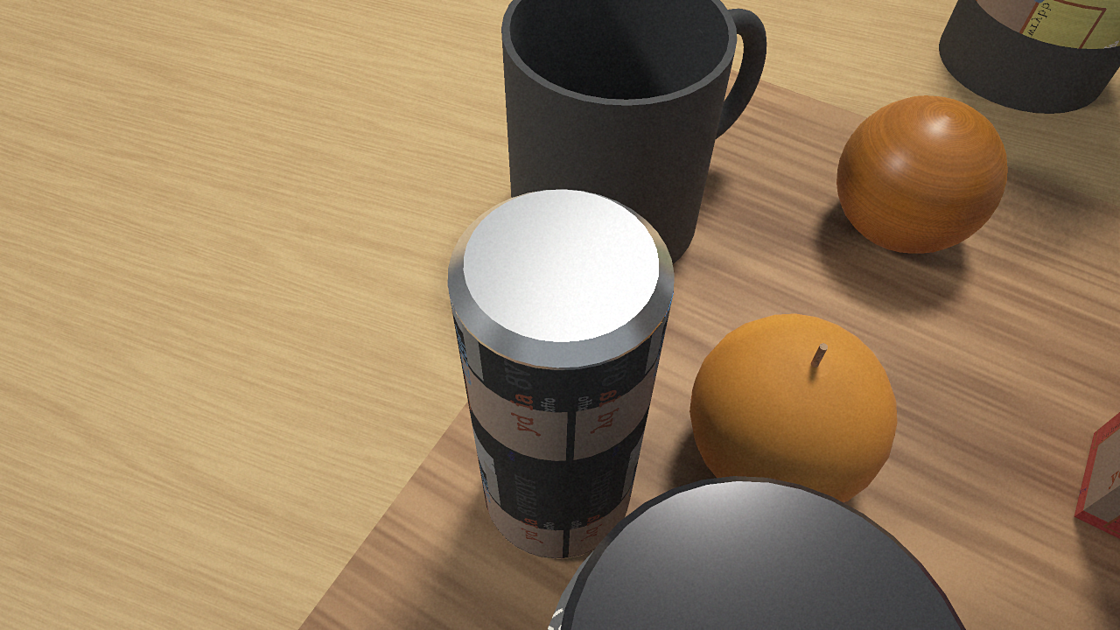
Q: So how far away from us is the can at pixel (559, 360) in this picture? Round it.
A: Estimated at 7 inches.
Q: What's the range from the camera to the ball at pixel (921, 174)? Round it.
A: 12 inches.
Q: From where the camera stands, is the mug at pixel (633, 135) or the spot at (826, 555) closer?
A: The spot at (826, 555).
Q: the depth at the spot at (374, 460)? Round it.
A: Estimated at 12 inches.
